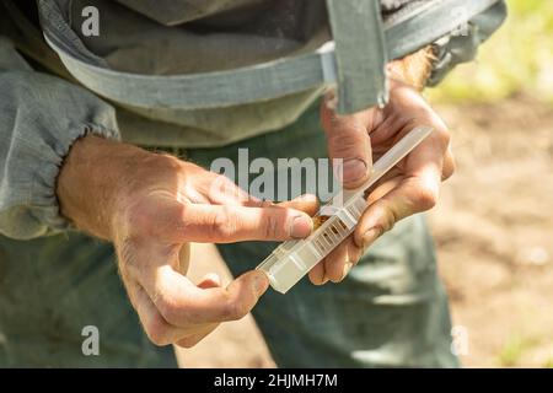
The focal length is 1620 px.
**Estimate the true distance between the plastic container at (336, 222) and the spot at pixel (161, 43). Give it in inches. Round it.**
6

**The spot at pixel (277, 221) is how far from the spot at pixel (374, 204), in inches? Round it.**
3

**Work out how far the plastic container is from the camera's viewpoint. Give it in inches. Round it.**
35

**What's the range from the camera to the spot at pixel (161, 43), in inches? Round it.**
38

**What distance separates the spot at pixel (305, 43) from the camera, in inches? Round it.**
36

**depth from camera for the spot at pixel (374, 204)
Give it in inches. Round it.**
35

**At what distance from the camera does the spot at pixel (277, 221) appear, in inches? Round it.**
33

